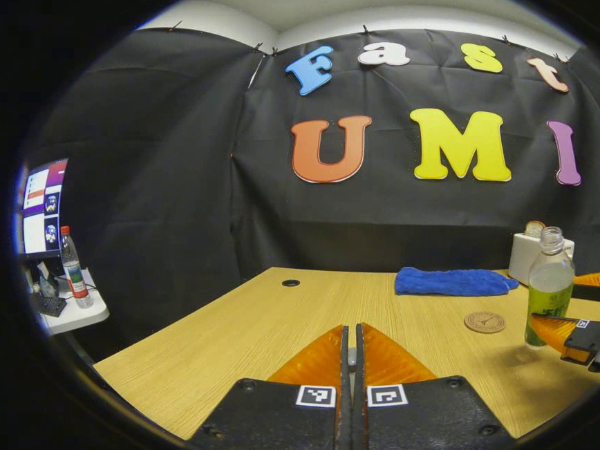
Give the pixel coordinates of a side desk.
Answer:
(70, 312)

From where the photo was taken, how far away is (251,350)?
29.8 cm

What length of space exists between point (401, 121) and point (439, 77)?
0.294 meters

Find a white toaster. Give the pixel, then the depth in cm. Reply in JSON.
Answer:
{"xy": [530, 254], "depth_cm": 32.8}

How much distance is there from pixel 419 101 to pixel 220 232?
93.2cm

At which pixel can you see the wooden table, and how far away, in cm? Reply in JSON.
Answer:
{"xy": [240, 327], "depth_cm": 37.5}

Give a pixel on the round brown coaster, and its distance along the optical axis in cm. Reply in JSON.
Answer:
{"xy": [484, 321], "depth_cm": 26.3}

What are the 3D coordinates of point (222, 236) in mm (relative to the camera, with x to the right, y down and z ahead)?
(-317, 46, 856)

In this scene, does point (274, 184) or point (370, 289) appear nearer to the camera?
point (370, 289)

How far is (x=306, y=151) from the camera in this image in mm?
787

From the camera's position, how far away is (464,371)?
0.550 feet

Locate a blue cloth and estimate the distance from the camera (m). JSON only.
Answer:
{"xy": [453, 282], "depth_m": 0.447}

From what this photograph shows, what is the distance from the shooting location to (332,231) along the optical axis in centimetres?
73.8

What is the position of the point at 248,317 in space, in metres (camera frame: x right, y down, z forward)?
(-0.117, 0.213, 0.417)

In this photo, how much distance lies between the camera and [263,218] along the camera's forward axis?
86.9 centimetres

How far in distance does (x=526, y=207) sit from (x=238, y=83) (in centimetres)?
131.8

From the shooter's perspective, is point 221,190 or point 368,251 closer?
point 368,251

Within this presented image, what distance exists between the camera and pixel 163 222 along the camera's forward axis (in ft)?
2.248

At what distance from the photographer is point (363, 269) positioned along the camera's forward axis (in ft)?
2.330

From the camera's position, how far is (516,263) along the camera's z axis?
39.0 cm

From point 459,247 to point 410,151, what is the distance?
15.46 inches
